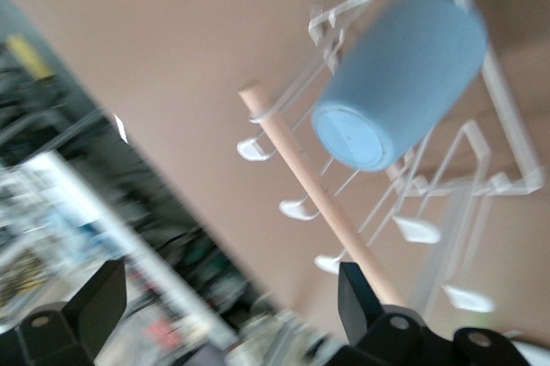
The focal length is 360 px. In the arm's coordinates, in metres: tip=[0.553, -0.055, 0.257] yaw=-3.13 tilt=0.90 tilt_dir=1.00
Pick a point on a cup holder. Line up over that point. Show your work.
Cup holder: pixel (511, 122)
Going straight down, the gripper lands at: (327, 151)
Offset right in the image ≈ 0.101 m
Offset up in the image ≈ -0.046 m (as if seen from straight overhead; perspective puts the point's pixel above the landing spot)
Image right, in the arm's axes = (cos(yaw), sin(yaw)) = (cos(-3.13), sin(-3.13)) = (-1.000, -0.012)
Image up, in the arm's axes = (-sin(yaw), cos(yaw)) = (0.012, -1.000)
Move = offset right · image right + offset up · image up = 0.101 · (-1.000, -0.012) + (-0.046) · (0.012, -1.000) = (-0.102, 0.045) m
New position = tip + move = (0.553, -0.055) + (-0.102, 0.045) = (0.451, -0.010) m
Distance to move = √((-0.102)² + 0.045²) = 0.111 m
Lined up to begin with (within 0.02 m)? 0.111 ≥ 0.02, so no
